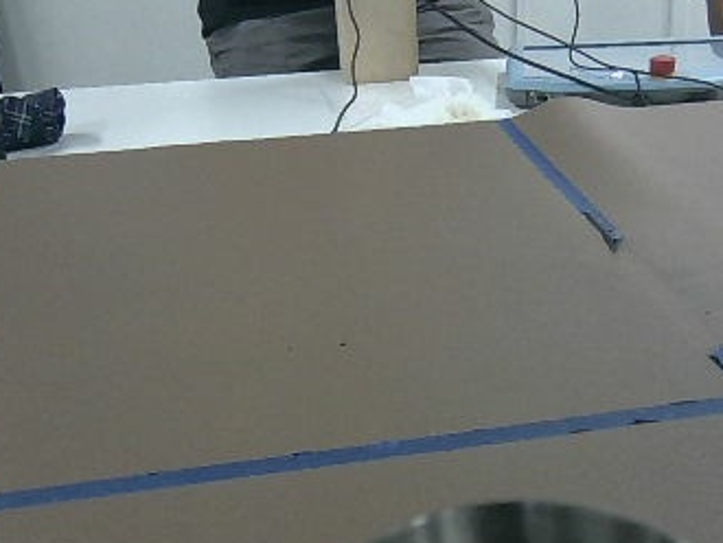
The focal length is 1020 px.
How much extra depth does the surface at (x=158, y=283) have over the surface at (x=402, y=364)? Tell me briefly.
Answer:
About 94 millimetres further away.
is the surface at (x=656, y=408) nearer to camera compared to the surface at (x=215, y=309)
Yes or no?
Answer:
Yes.
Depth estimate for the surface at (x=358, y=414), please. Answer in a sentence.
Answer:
The camera is 369 millimetres from the surface at (x=358, y=414).
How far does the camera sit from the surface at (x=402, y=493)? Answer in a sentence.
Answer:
The surface at (x=402, y=493) sits about 322 millimetres away.
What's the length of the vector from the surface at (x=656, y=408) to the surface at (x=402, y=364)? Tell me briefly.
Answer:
Best guess: 101 millimetres.
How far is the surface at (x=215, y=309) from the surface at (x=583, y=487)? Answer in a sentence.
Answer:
It's about 205 millimetres.
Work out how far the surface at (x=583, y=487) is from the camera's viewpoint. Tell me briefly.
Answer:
Around 317 millimetres.
